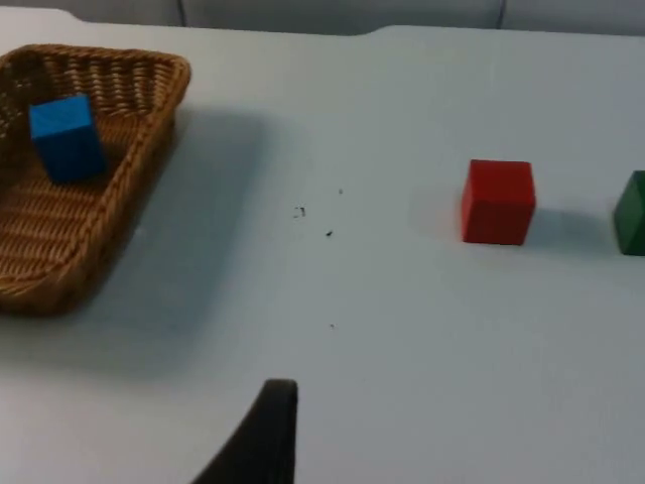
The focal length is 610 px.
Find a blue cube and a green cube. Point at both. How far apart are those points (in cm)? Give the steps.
Blue cube: pixel (66, 137), depth: about 52.4 cm
Green cube: pixel (633, 211), depth: about 49.8 cm
Offset in the image plane: about 47.0 cm
Depth offset = 52.4 - 49.8 = 2.6 cm
Total distance = sqrt(offset in the image plane^2 + depth offset^2) = sqrt(47.0^2 + 2.6^2) = 47.1 cm
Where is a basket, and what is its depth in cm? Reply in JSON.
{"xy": [151, 131], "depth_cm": 51.7}
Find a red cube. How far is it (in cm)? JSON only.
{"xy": [499, 201], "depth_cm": 47.6}
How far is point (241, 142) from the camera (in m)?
0.61
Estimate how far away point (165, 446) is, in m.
0.41
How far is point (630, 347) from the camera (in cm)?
44.4
